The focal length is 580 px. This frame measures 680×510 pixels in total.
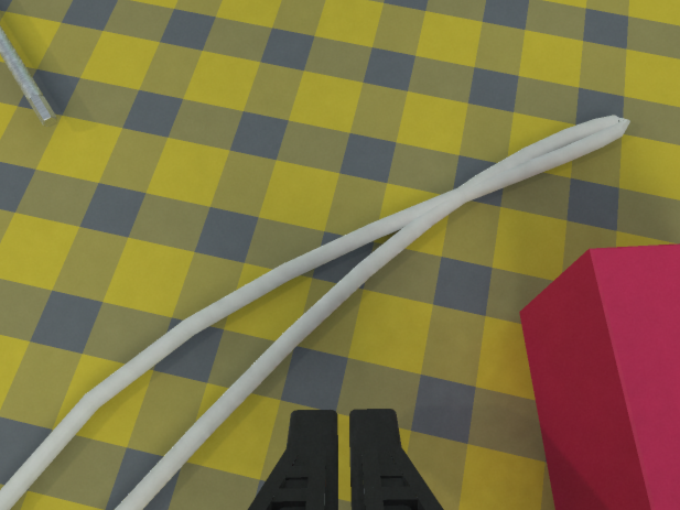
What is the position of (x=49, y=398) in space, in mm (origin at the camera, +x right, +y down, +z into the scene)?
(-78, 38, 156)

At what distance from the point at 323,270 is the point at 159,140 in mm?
69

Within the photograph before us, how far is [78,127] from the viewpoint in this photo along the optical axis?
0.613ft

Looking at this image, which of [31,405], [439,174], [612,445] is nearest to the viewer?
[612,445]

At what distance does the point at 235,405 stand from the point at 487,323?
0.074 meters

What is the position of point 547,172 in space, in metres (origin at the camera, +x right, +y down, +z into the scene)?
(0.066, -0.026, 0.183)

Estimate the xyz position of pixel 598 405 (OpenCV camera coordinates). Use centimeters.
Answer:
(5.4, 3.1, 12.0)

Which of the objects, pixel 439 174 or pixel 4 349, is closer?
pixel 4 349

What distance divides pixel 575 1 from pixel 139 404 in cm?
20.0

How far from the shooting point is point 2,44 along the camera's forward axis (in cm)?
18.8

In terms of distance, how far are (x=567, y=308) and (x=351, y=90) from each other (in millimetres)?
103

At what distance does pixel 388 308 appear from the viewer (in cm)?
16.6

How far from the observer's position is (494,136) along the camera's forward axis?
18.8 cm

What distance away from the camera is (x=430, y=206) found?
173mm

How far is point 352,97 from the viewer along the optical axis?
0.633ft

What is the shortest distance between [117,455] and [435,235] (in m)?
0.107

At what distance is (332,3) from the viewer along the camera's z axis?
20.8cm

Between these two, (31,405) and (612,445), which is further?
(31,405)

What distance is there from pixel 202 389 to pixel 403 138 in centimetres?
9.9

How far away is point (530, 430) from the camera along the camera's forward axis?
0.506 ft

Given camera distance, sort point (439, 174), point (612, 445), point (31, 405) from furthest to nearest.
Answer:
point (439, 174) → point (31, 405) → point (612, 445)

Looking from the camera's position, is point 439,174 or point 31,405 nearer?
point 31,405

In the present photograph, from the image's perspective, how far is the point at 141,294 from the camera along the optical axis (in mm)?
167
